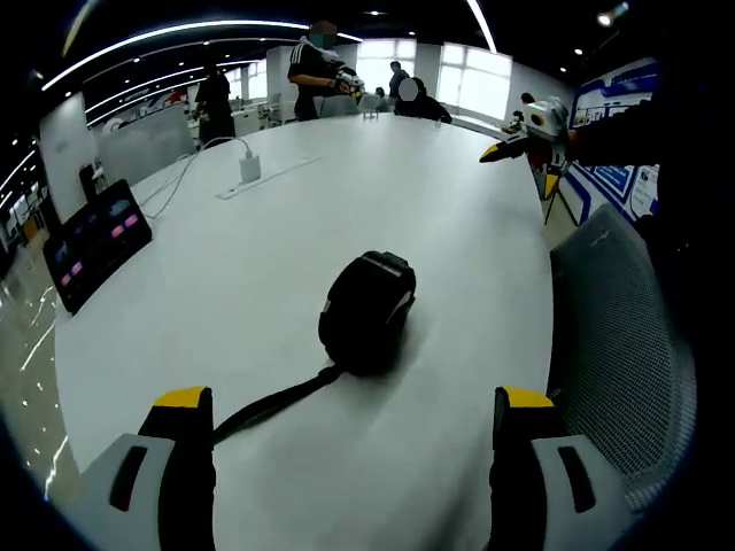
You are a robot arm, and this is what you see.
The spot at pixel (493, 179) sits 60.2 centimeters from the camera.
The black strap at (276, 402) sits 15.9 centimeters from the camera.
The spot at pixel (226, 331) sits 21.3 centimeters from the camera.
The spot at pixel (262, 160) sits 59.3 centimeters from the camera.
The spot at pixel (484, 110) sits 348.6 centimeters from the camera.
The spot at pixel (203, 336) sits 20.5 centimeters from the camera.
